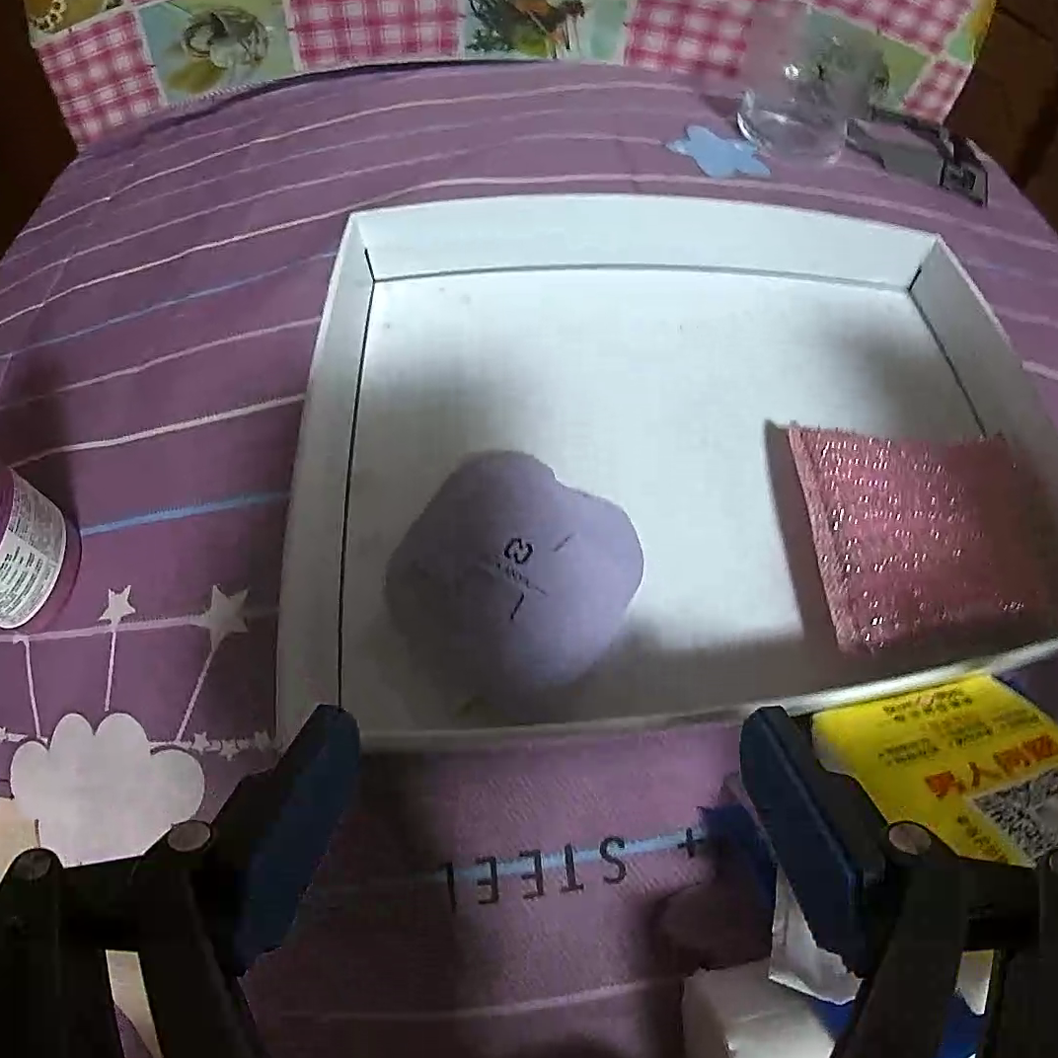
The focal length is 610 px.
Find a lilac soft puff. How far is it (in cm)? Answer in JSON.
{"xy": [515, 570], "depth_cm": 16.3}
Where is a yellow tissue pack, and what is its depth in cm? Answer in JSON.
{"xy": [1018, 790], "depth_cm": 10.0}
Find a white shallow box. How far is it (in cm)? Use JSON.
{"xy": [328, 442], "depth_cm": 17.8}
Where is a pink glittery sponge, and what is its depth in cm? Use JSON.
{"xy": [918, 533], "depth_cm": 16.7}
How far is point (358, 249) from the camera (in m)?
0.211
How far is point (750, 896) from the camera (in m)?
0.149
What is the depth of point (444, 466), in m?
0.201
